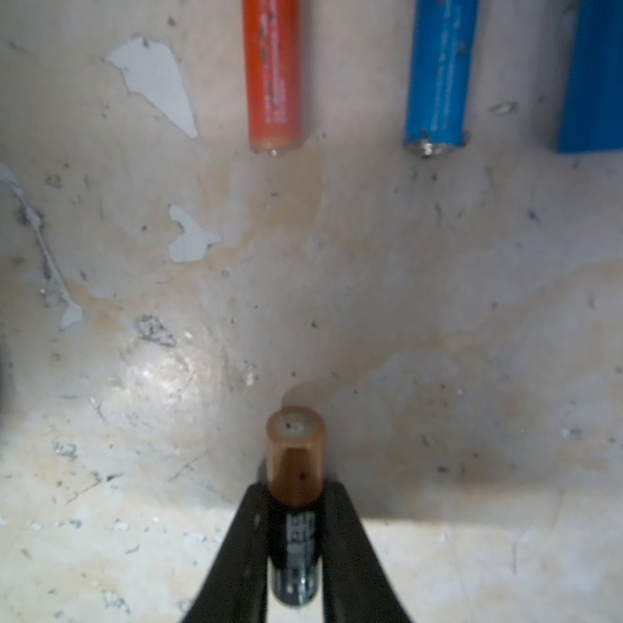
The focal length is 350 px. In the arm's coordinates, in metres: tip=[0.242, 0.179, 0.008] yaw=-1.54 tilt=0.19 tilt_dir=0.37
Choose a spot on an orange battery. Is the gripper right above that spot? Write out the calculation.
Orange battery: pixel (273, 80)
Where the gripper would land: (281, 505)
Error right in the image ≈ 0.000 m
Error up in the image ≈ 0.092 m
Image right, in the arm's axes = (cos(yaw), sin(yaw)) = (cos(-1.54), sin(-1.54)) = (0.031, -1.000)
Image up, in the arm's axes = (-sin(yaw), cos(yaw)) = (1.000, 0.031)
Move = error right × image right + error up × image up = 0.000 × (0.031, -1.000) + 0.092 × (1.000, 0.031) = (0.092, 0.003) m
Target = tip + move = (0.242, 0.179) + (0.092, 0.003) = (0.334, 0.182) m
Distance to move = √(0.092² + 0.003²) = 0.092 m
Lined up (within 0.02 m)? 0.092 ≥ 0.02, so no
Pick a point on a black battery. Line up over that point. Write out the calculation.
Black battery: pixel (296, 470)
Where the gripper would land: (281, 505)
Error right in the image ≈ 0.005 m
Error up in the image ≈ 0.021 m
Image right, in the arm's axes = (cos(yaw), sin(yaw)) = (cos(-1.54), sin(-1.54)) = (0.031, -1.000)
Image up, in the arm's axes = (-sin(yaw), cos(yaw)) = (1.000, 0.031)
Move = error right × image right + error up × image up = 0.005 × (0.031, -1.000) + 0.021 × (1.000, 0.031) = (0.021, -0.004) m
Target = tip + move = (0.242, 0.179) + (0.021, -0.004) = (0.263, 0.175) m
Distance to move = √(0.021² + (-0.004)²) = 0.021 m
Lined up before moving (within 0.02 m)? 0.021 ≥ 0.02, so no
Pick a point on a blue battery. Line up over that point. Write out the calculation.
Blue battery: pixel (438, 76)
Where the gripper would land: (281, 505)
Error right in the image ≈ 0.027 m
Error up in the image ≈ 0.093 m
Image right, in the arm's axes = (cos(yaw), sin(yaw)) = (cos(-1.54), sin(-1.54)) = (0.031, -1.000)
Image up, in the arm's axes = (-sin(yaw), cos(yaw)) = (1.000, 0.031)
Move = error right × image right + error up × image up = 0.027 × (0.031, -1.000) + 0.093 × (1.000, 0.031) = (0.094, -0.024) m
Target = tip + move = (0.242, 0.179) + (0.094, -0.024) = (0.336, 0.155) m
Distance to move = √(0.094² + (-0.024)²) = 0.097 m
Lined up before moving (within 0.02 m)? 0.097 ≥ 0.02, so no
